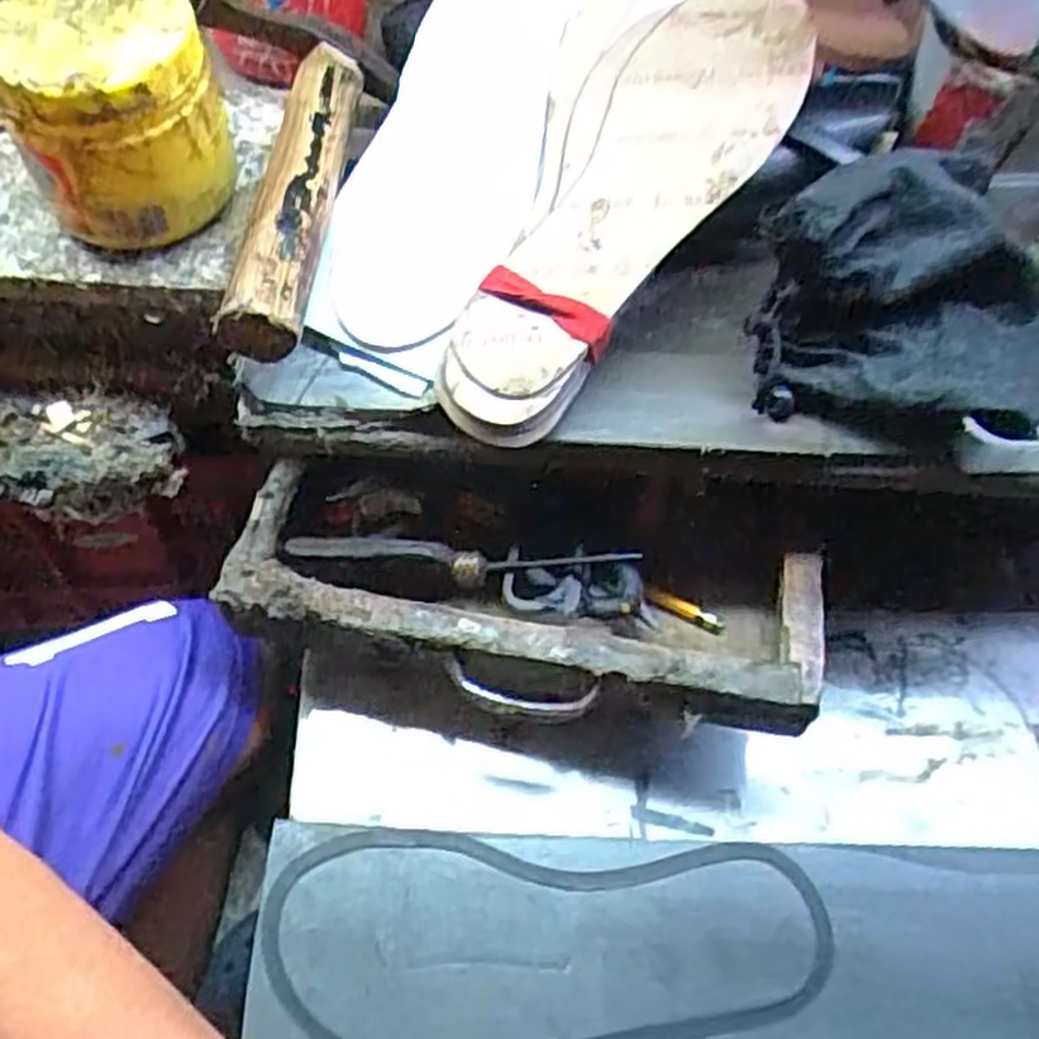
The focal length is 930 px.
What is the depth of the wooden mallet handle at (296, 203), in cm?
44.6
